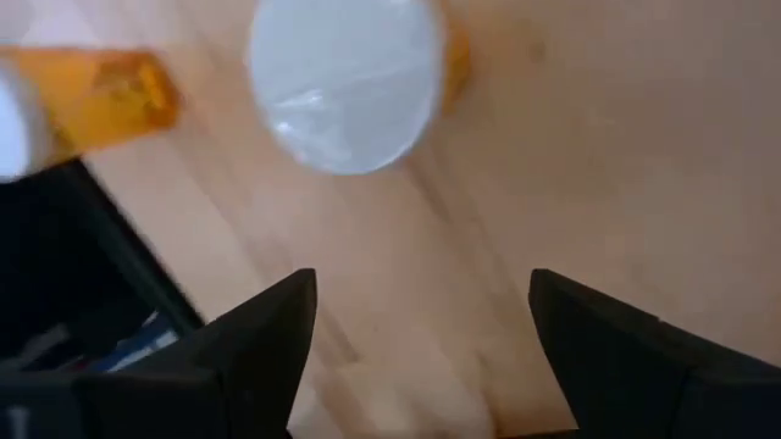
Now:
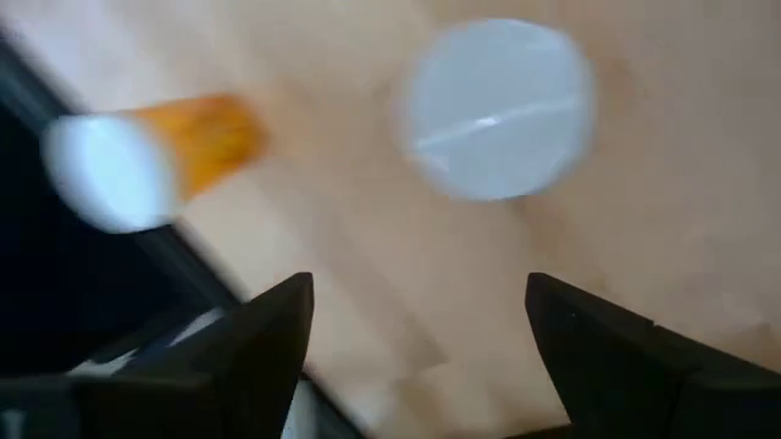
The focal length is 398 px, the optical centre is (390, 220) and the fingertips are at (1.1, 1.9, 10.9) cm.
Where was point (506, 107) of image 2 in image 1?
[355, 66]
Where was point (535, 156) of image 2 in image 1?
[385, 126]
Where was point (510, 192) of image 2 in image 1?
[372, 164]
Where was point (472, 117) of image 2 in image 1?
[319, 77]
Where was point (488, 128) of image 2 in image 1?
[336, 91]
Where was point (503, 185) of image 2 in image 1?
[362, 157]
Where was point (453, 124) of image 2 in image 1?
[300, 86]
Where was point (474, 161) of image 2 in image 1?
[326, 129]
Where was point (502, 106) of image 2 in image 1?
[350, 66]
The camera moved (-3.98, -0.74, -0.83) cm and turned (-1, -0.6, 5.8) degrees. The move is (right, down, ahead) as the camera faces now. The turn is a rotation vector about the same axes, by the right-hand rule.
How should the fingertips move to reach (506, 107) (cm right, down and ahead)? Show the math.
In image 1: (355, 66)
Lens distortion: small
With the camera's turn undone = (355, 66) rotated by (1, 0.6, -5.8) degrees = (343, 62)
Shift in x = 343 - 506 = -163 px
Pixels from centre = 343 - 390 = -47 px
Depth = (focal length · move right - pixels from centre · move ahead) / shift = (398 · (-3.98) - (-47) · (-0.83)) / (-163) = (-1584.04 - 39.01) / (-163) = -1623.05 / (-163) = 10.0 cm
Right of the camera = (x - centre x) · depth / focal length = (506 - 390) · 10.0 / 398 = 2.9 cm
Down from the camera = (y - centre y) · depth / focal length = (107 - 220) · 10.0 / 398 = -2.8 cm
From the fingertips = (right, down, depth) - fingertips = (2.9, -2.8, 10.0) - (1.1, 1.9, 10.9) = (1.8, -4.7, -0.9) cm
Between the fingers? no
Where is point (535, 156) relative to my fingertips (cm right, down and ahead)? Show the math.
In image 1: (385, 126)
Lens distortion: small
With the camera's turn undone = (385, 126) rotated by (1, 0.6, -5.8) degrees = (379, 119)
Shift in x = 379 - 535 = -156 px
Pixels from centre = 379 - 390 = -11 px
Depth = (focal length · move right - pixels from centre · move ahead) / shift = (398 · (-3.98) - (-11) · (-0.83)) / (-156) = (-1584.04 - 9.13) / (-156) = -1593.17 / (-156) = 10.2 cm
Right of the camera = (x - centre x) · depth / focal length = (535 - 390) · 10.2 / 398 = 3.7 cm
Down from the camera = (y - centre y) · depth / focal length = (156 - 220) · 10.2 / 398 = -1.6 cm
From the fingertips = (right, down, depth) - fingertips = (3.7, -1.6, 10.2) - (1.1, 1.9, 10.9) = (2.6, -3.5, -0.7) cm
Between the fingers? no
